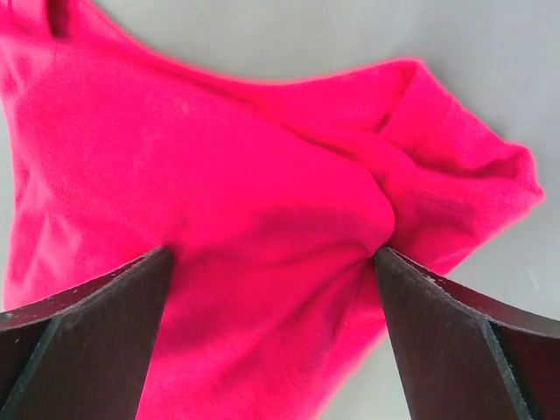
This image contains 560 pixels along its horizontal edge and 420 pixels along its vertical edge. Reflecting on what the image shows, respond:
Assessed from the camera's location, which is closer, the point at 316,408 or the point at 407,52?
the point at 407,52

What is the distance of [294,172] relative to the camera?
0.14m

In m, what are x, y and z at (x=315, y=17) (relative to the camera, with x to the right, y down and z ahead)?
(0.015, -0.080, 0.140)

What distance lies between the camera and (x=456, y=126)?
4.92 inches

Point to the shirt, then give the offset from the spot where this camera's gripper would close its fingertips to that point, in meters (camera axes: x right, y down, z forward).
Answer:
[262, 201], offset (-0.003, -0.025, -0.012)

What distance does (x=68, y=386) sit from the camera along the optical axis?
7.7cm

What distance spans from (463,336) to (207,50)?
0.14 m

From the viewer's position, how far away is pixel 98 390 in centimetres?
9.0

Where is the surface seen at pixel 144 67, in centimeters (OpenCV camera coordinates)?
(-5.7, -6.2, 14.4)

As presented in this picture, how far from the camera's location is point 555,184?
0.456 ft

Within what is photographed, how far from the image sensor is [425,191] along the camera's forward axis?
0.429 feet

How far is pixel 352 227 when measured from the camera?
0.14 metres

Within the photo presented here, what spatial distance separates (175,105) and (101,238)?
0.07 metres

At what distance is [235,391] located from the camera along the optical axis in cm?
16.3

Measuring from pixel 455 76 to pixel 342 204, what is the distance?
69 mm

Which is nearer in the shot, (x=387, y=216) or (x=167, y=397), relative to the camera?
(x=387, y=216)

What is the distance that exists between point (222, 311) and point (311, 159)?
0.253ft
